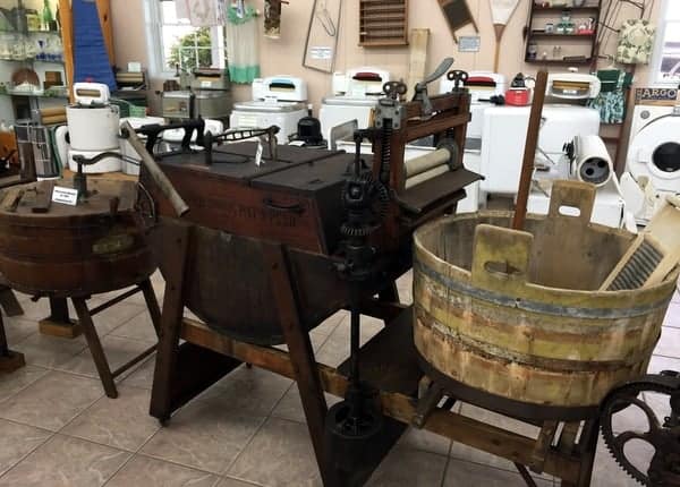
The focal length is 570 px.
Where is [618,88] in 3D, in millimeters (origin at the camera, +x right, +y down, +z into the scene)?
(2241, -1246, 4594)

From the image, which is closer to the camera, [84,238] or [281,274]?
[281,274]

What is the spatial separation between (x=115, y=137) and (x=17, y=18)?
2402 millimetres

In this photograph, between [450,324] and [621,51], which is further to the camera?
[621,51]

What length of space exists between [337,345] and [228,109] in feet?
11.6

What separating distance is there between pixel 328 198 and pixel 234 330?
0.63 meters

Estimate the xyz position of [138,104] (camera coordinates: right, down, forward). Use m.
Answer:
(-2.16, -1.49, 6.12)

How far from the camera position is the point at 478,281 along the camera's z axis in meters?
1.24

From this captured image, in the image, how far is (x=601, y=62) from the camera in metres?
4.73

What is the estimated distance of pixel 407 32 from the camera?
512 centimetres

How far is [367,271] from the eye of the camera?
149cm

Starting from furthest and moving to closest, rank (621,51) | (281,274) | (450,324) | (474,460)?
(621,51), (474,460), (281,274), (450,324)

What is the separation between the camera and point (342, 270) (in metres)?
1.50

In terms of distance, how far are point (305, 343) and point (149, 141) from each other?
88cm

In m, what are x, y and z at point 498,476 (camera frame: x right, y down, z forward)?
(0.57, 0.84, 2.06)

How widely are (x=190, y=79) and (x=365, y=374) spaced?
4.80 m

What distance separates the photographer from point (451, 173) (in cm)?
202

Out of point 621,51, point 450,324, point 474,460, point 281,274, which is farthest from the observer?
point 621,51

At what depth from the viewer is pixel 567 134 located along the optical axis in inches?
151

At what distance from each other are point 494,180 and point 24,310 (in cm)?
309

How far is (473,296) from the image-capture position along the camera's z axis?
4.14 ft

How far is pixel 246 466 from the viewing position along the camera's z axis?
2098mm

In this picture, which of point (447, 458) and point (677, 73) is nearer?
point (447, 458)
